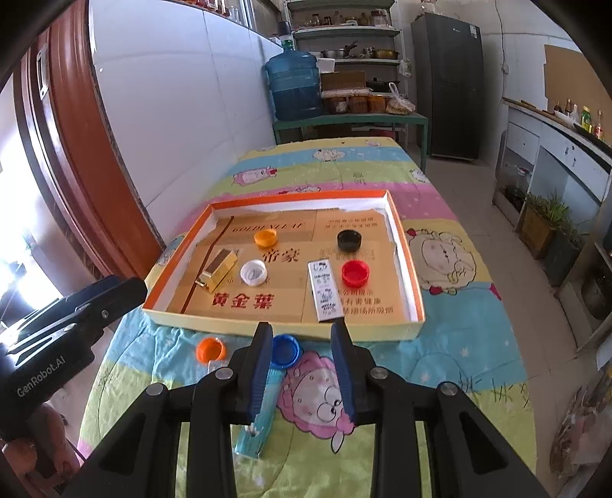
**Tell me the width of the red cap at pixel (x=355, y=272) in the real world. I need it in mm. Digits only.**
31

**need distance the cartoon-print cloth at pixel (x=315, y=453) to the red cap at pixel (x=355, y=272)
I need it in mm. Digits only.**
187

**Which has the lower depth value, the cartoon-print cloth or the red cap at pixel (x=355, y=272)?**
cartoon-print cloth

